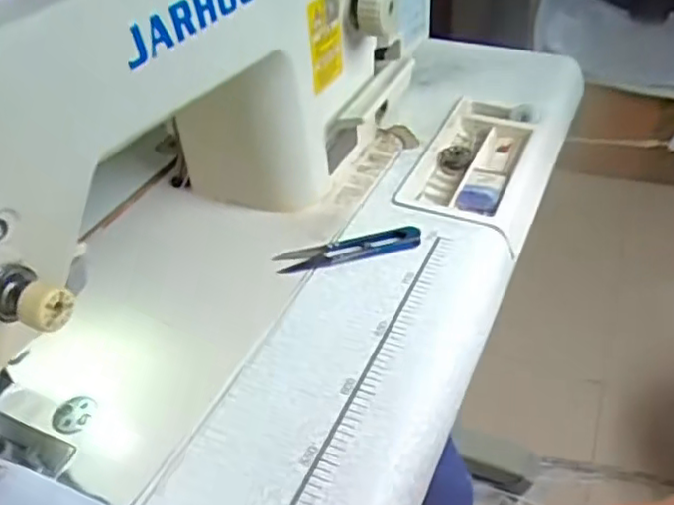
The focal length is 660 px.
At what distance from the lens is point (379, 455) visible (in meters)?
0.350

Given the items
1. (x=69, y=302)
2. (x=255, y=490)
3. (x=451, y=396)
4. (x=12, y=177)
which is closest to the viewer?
(x=69, y=302)

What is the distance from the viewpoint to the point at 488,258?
484mm

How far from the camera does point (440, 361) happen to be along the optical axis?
410mm

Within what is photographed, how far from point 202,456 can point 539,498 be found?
909 millimetres

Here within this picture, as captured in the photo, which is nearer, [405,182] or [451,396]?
[451,396]

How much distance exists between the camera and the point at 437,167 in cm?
56.5

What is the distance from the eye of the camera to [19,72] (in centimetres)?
59.9

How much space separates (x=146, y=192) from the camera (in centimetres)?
53.1

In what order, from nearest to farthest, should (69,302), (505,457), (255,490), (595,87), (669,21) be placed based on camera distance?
1. (69,302)
2. (255,490)
3. (505,457)
4. (595,87)
5. (669,21)

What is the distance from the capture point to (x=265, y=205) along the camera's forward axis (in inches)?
20.36

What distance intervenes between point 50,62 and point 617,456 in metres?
1.071

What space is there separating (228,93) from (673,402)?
3.459 ft

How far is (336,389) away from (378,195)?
0.192 meters

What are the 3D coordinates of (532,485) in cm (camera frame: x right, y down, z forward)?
(32.7, 39.0, 109.9)

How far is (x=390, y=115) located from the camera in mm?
590

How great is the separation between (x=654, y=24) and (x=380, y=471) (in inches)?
73.48

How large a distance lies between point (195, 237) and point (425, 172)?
0.654ft

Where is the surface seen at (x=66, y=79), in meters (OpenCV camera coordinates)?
(-0.241, -0.154, 0.588)

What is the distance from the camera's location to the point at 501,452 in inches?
42.45

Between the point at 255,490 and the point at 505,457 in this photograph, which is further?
the point at 505,457

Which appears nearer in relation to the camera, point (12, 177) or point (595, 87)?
point (12, 177)

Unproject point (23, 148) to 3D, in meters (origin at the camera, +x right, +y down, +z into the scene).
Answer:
(-0.309, -0.103, 0.648)
